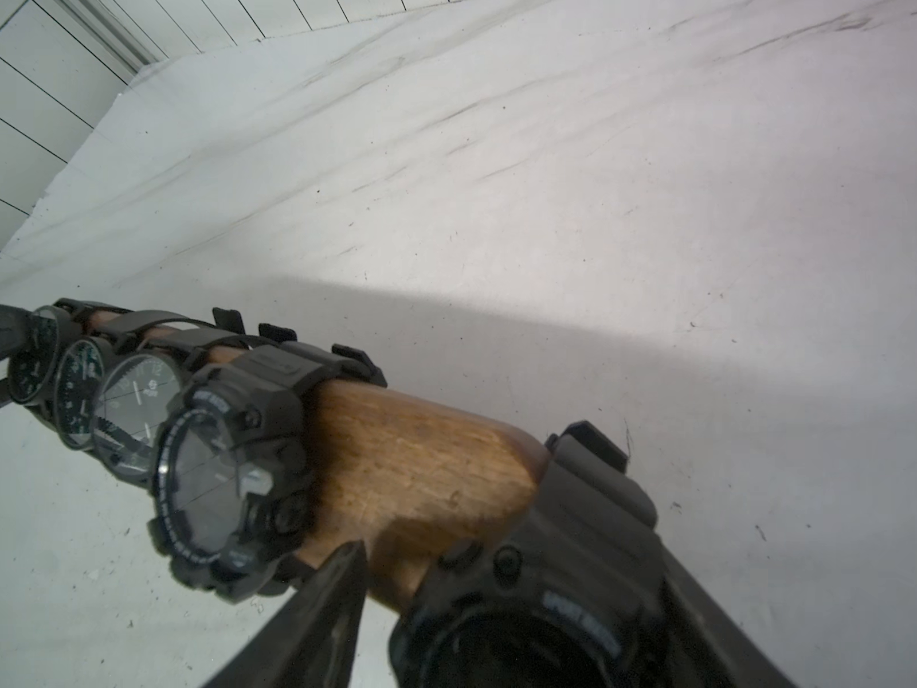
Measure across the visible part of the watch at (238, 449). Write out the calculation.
Real size: about 4.3 cm
Edges: (170, 414), (311, 488)
Size in the image = sqrt((311 - 170)^2 + (488 - 414)^2) = 159 px
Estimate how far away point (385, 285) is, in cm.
23.9
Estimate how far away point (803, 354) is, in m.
0.158
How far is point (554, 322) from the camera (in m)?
0.196
